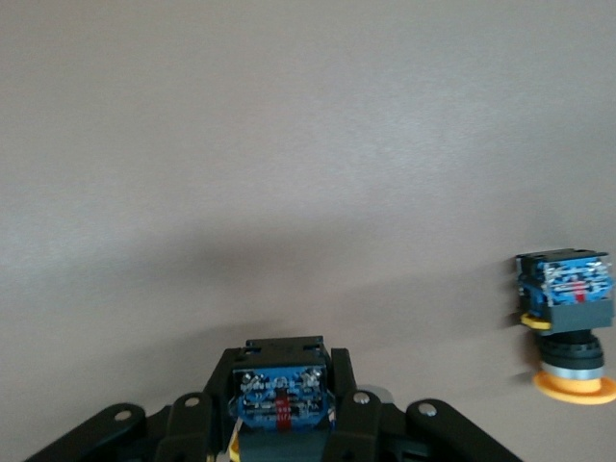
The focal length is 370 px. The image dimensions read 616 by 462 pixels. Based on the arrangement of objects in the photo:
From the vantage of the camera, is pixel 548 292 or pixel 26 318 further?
pixel 26 318

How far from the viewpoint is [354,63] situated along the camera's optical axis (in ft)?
0.67

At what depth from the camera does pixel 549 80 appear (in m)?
0.20

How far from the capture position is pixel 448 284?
21.6 centimetres

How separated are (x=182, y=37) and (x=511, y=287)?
235 millimetres

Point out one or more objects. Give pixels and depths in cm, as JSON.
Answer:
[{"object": "orange-yellow cap", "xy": [576, 387], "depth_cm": 19.2}]

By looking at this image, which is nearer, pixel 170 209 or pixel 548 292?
pixel 548 292

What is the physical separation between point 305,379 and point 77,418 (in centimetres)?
18.1

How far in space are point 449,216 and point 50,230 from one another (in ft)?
0.76

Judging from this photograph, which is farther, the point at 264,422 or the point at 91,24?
the point at 91,24

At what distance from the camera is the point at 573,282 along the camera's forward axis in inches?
7.36

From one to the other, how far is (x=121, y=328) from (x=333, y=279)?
0.426 ft

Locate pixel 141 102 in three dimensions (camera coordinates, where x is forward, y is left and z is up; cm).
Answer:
(20.9, 9.5, 7.3)

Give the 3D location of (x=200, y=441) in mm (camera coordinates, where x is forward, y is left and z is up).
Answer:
(90, 27, -51)

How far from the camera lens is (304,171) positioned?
211 millimetres

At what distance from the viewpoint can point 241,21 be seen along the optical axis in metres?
0.20

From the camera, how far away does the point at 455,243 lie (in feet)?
0.70

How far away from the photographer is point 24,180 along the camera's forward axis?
0.21 m
